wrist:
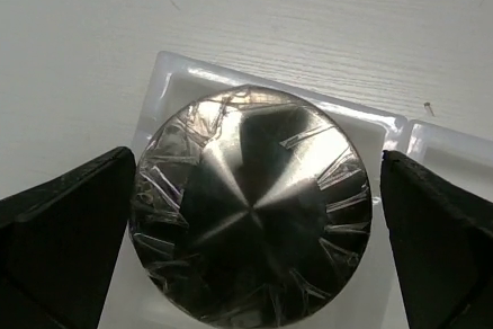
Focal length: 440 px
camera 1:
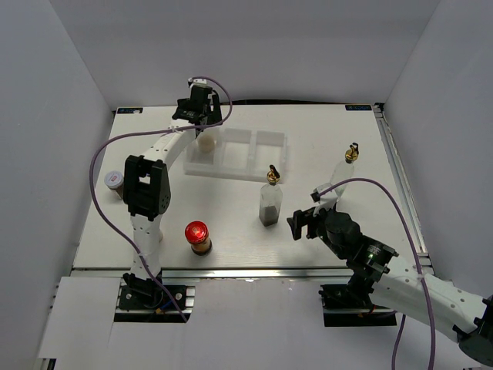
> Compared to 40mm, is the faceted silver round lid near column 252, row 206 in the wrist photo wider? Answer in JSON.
{"answer": true}
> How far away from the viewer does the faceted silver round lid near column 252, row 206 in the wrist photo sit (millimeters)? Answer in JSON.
{"answer_mm": 121}
